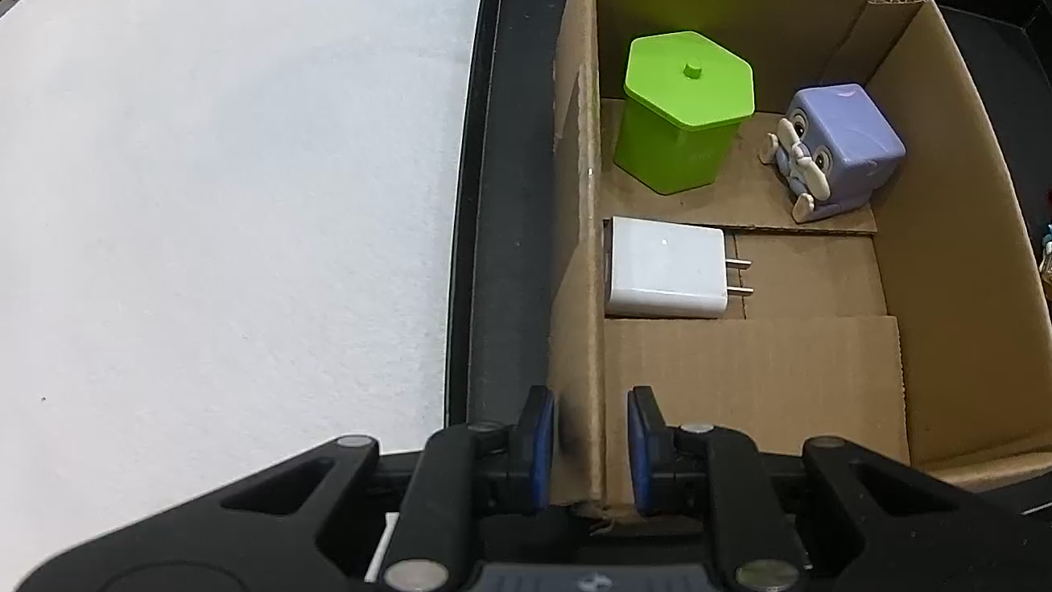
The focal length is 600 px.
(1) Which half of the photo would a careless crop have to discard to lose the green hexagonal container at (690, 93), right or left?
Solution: right
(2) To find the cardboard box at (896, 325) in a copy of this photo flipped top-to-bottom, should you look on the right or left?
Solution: right
